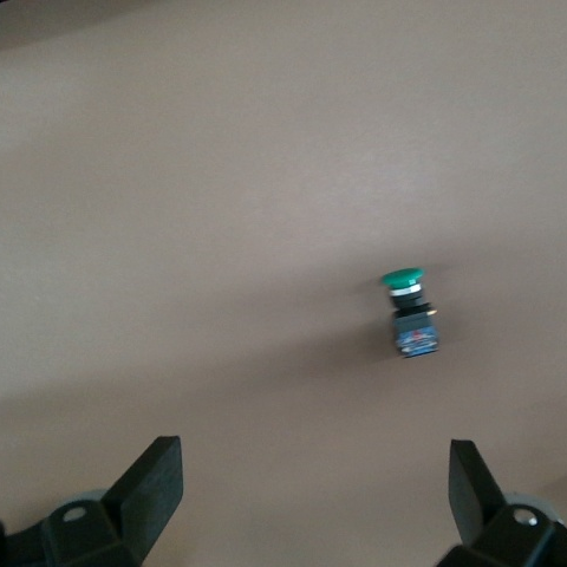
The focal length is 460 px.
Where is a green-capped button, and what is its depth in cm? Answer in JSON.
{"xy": [403, 278], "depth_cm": 41.4}
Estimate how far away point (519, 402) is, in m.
0.455
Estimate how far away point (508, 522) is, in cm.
10.3
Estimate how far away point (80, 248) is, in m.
0.453
